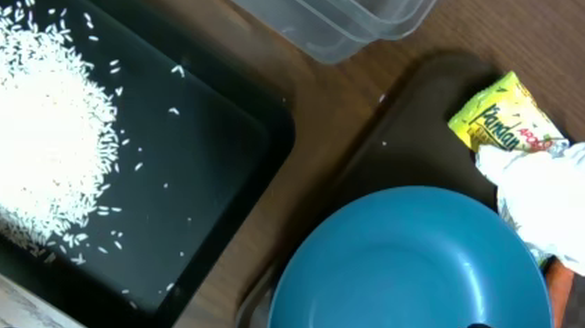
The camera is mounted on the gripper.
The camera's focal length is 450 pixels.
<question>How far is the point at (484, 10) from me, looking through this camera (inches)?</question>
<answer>15.5 in</answer>
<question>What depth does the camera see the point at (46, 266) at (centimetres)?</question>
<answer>28.4 cm</answer>
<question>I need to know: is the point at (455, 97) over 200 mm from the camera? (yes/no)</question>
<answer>Yes</answer>
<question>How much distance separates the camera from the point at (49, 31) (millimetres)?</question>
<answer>299 mm</answer>
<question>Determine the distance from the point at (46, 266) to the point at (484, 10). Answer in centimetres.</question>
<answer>39.2 cm</answer>
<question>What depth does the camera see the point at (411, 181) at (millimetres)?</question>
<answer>359 mm</answer>
